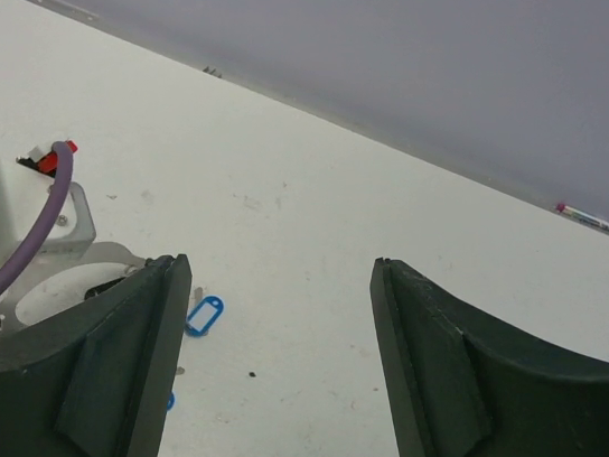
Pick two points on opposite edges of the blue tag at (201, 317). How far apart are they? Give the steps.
Real span ≈ 4.5 cm
Endpoints: (189, 334), (217, 298)
Apparent span = √((217 − 189)² + (334 − 298)²) = 46 px
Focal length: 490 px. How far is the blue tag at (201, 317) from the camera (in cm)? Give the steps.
Depth = focal length × real span ÷ apparent span = 490 × 4.5 ÷ 46 = 47.9 cm
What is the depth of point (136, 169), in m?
0.586
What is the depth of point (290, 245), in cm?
55.7
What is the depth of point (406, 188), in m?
0.665
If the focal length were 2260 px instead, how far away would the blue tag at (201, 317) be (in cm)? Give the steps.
Depth = focal length × real span ÷ apparent span = 2260 × 4.5 ÷ 46 = 221.1 cm
